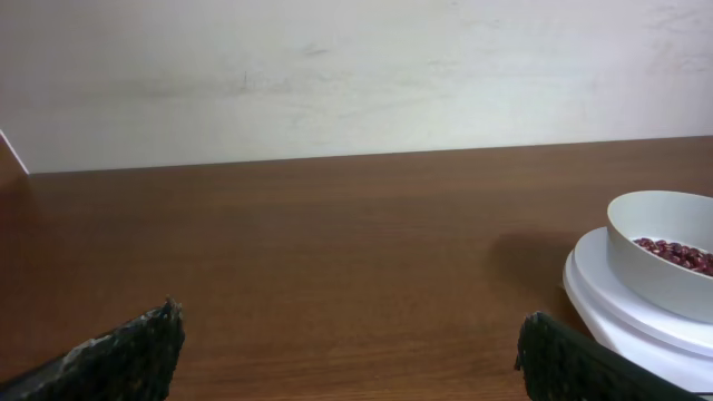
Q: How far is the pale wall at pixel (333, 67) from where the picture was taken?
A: Somewhere near 56.2 cm.
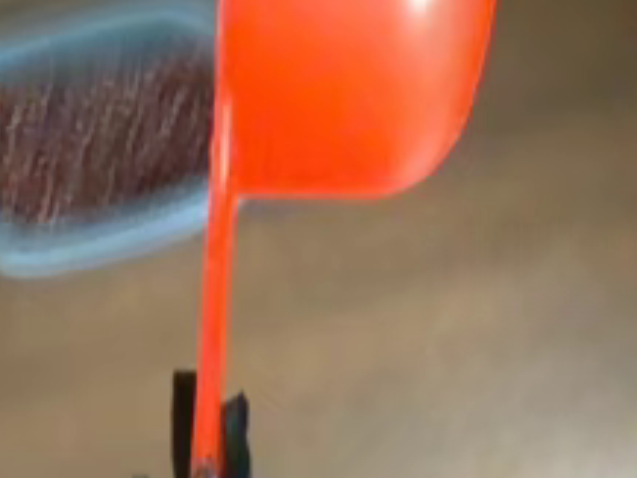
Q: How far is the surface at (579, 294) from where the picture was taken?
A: Somewhere near 52.9 cm.
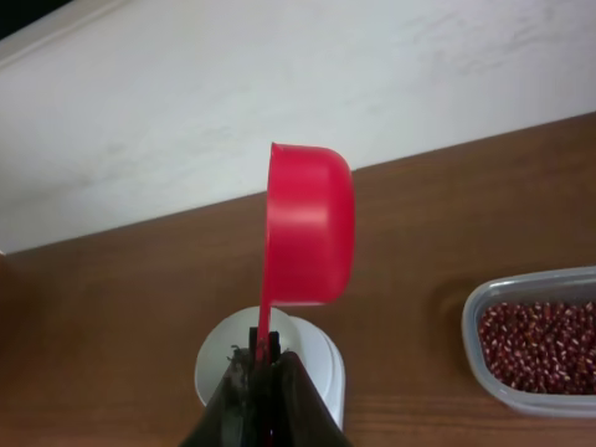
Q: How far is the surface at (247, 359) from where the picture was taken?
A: Somewhere near 8.6 cm.
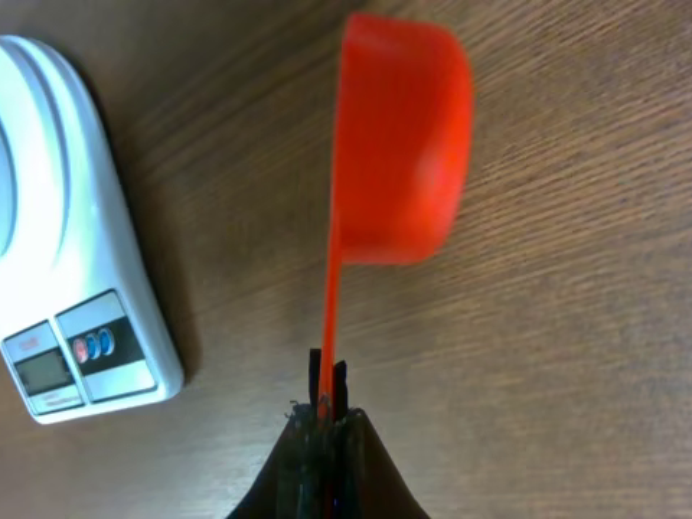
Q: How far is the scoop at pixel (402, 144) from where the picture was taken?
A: Somewhere near 9.1 cm.
